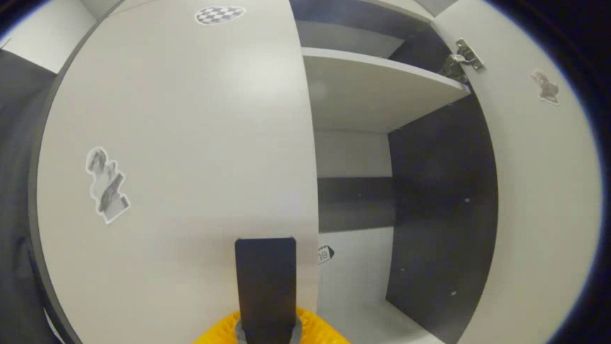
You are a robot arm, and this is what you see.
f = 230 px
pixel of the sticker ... (106, 184)
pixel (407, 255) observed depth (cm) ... 39.5
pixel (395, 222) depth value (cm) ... 44.9
